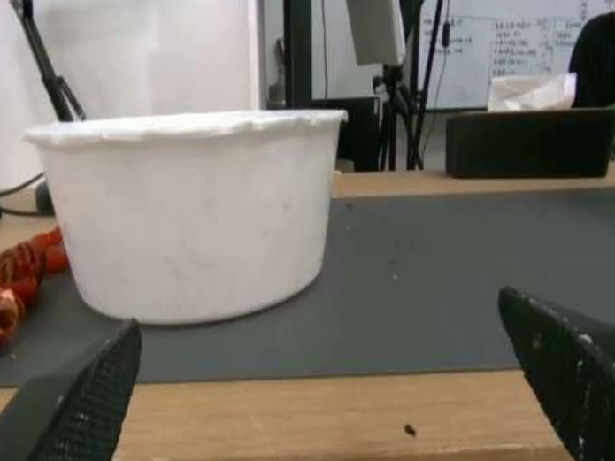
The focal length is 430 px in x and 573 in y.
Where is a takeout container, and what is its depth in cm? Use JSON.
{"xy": [194, 215], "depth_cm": 23.5}
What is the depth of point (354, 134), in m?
2.593
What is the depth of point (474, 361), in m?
0.214
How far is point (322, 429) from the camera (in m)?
0.178
